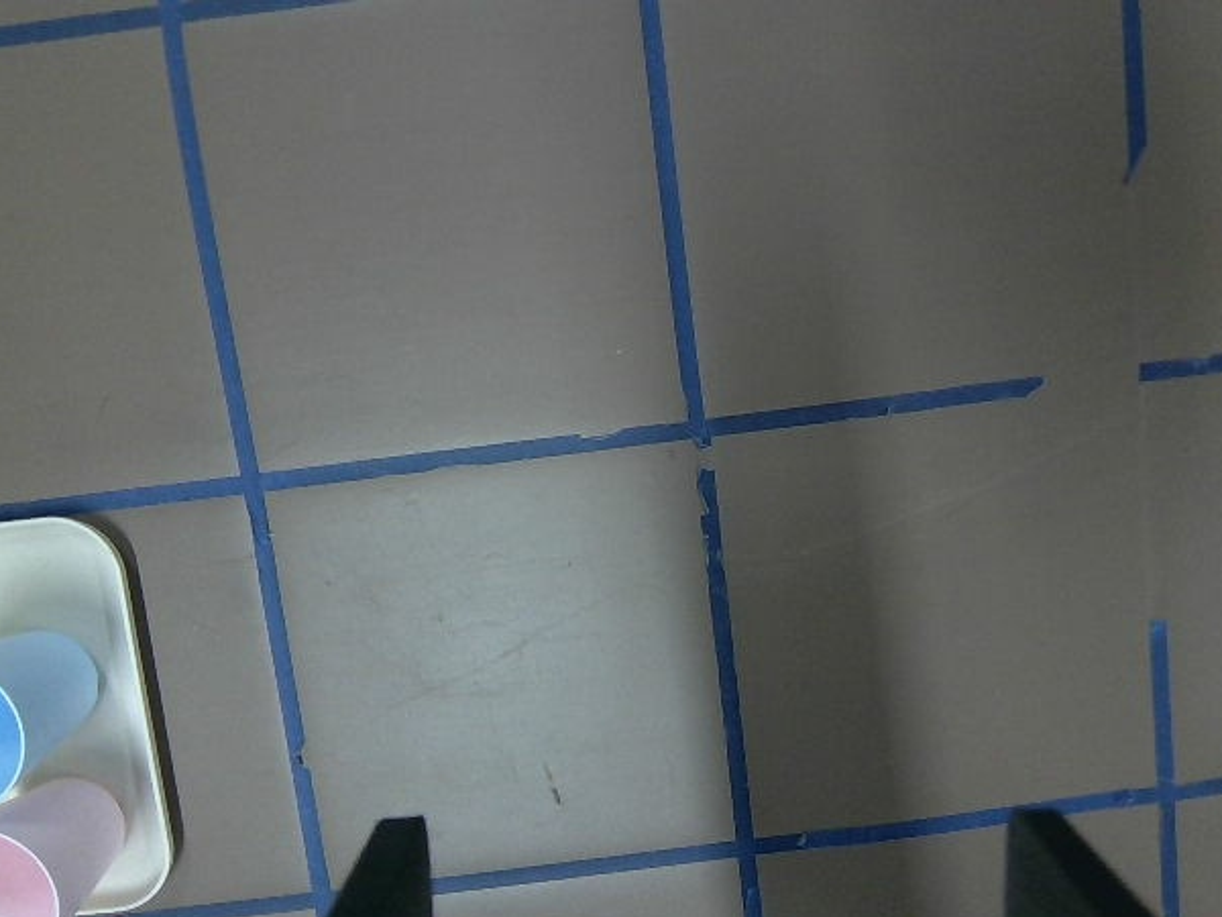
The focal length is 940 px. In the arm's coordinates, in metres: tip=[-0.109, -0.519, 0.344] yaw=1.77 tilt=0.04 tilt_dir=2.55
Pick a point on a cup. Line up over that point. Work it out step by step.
Cup: at (51, 840)
Going straight down, the gripper lands at: (651, 542)
Error right in the picture ≈ -0.302 m
Error up in the picture ≈ -0.135 m
Picture right, in the arm's axes = (cos(yaw), sin(yaw)) = (cos(1.77), sin(1.77)) = (-0.198, 0.980)
Picture up, in the arm's axes = (-sin(yaw), cos(yaw)) = (-0.980, -0.198)
Move = error right × picture right + error up × picture up = -0.302 × (-0.198, 0.980) + (-0.135) × (-0.980, -0.198) = (0.192, -0.269) m
Goal = tip + move = (-0.109, -0.519) + (0.192, -0.269) = (0.083, -0.788) m
Length of the move = √(0.192² + (-0.269)²) = 0.330 m
Lined up already (within 0.02 m)? 0.330 ≥ 0.02, so no
